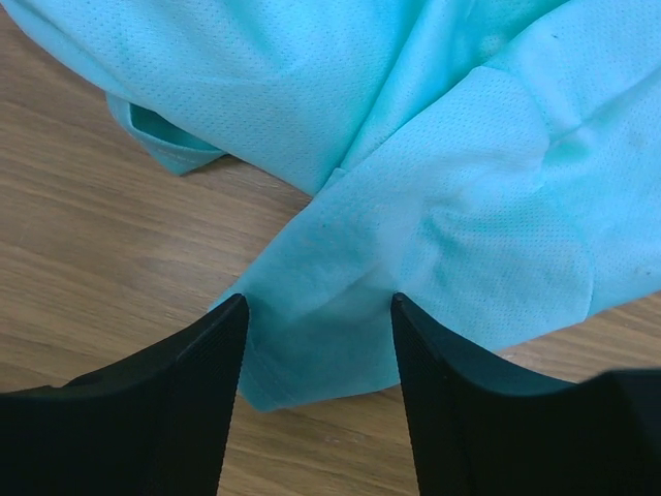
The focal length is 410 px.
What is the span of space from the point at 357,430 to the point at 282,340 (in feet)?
0.19

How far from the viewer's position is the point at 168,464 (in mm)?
78

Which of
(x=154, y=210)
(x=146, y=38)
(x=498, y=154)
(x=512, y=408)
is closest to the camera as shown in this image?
(x=512, y=408)

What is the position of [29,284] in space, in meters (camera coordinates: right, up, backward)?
(-0.126, -0.014, -0.167)

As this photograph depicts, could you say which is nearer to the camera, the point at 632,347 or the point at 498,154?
the point at 498,154

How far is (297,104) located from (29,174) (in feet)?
0.38

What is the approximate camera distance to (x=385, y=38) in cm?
13.0

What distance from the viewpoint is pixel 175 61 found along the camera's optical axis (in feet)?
0.37

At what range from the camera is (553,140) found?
5.36 inches

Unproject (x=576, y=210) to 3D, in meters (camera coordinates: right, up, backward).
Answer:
(0.087, 0.014, -0.143)

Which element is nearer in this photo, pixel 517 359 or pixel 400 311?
pixel 400 311

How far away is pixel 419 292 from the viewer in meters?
0.15

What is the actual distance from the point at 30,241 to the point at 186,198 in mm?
68

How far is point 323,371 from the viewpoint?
0.520 ft

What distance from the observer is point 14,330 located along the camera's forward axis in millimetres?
170

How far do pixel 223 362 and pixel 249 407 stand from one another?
2.69 inches

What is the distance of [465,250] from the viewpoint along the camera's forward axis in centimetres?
14.4
